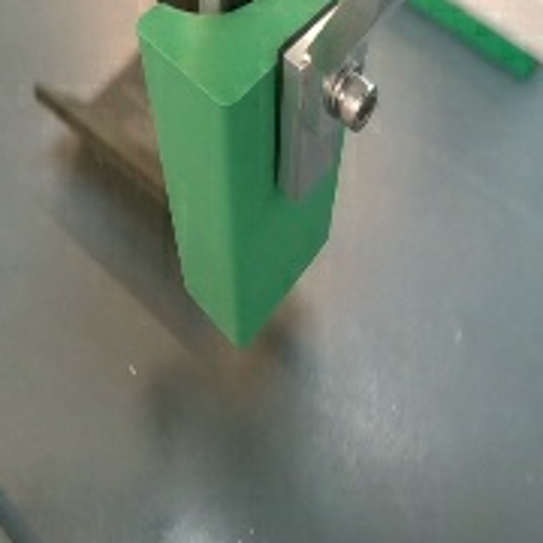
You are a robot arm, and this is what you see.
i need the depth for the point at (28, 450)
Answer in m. 0.21 m
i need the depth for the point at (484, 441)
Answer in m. 0.22 m
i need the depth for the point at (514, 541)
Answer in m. 0.20 m
